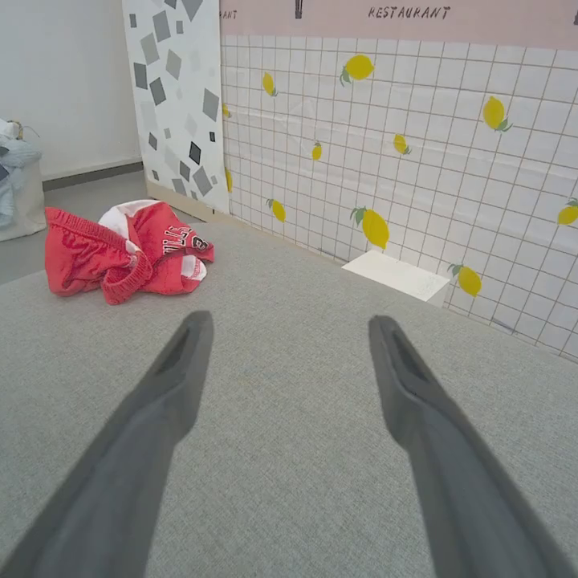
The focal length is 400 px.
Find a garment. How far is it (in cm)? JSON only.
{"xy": [128, 254], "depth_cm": 43.6}
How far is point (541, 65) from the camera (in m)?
0.671
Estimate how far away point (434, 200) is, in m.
0.894
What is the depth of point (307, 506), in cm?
24.1
